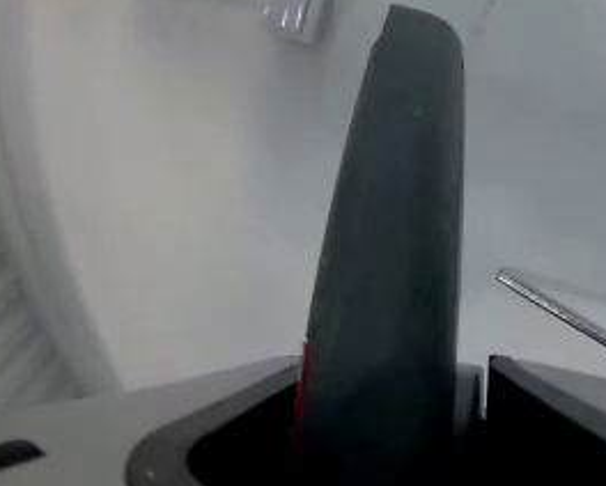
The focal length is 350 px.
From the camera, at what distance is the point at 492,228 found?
1.920ft

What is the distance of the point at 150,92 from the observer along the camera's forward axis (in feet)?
2.43

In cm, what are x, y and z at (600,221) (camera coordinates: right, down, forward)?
(53.4, -2.5, 47.9)

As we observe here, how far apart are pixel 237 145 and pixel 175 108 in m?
0.17

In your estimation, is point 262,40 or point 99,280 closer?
point 262,40

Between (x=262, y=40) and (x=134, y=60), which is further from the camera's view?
(x=134, y=60)

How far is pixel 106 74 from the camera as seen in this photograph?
768 mm

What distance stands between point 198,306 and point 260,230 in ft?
1.52

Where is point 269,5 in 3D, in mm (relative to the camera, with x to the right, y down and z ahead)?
(-78, -394, 522)

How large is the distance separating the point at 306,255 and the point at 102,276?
3.154ft

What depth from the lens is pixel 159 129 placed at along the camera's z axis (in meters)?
0.79

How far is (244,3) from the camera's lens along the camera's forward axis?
0.54 m

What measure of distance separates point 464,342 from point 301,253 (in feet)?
1.51

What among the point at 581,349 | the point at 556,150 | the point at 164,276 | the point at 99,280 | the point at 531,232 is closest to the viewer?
the point at 556,150

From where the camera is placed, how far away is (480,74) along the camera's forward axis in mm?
441

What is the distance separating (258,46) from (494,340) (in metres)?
0.83

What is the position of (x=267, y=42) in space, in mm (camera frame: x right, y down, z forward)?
(-78, -346, 564)

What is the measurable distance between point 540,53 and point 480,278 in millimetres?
463

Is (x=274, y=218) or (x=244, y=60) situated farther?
(x=274, y=218)

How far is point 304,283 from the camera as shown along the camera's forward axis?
2.904 feet

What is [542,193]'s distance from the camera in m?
0.50

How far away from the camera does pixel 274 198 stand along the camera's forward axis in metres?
0.76

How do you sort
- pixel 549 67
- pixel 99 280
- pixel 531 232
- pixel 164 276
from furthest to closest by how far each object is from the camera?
pixel 99 280 > pixel 164 276 > pixel 531 232 > pixel 549 67
